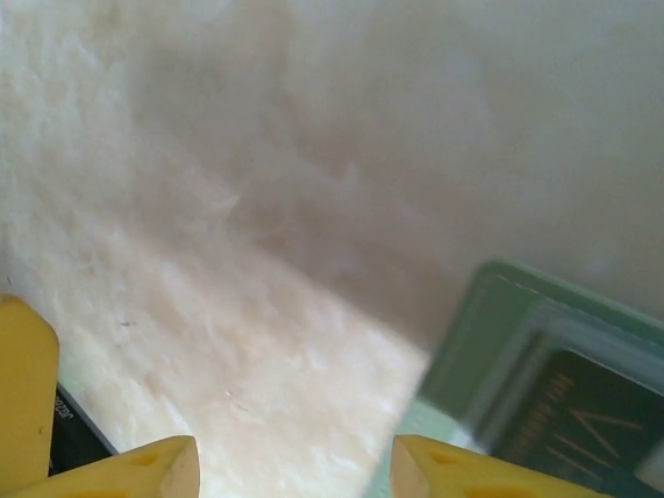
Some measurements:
The gripper is lined up with the credit card at pixel (583, 426) once it moves 0.054 m right and 0.011 m up.
The camera is separated from the credit card at pixel (583, 426) by 0.085 m.
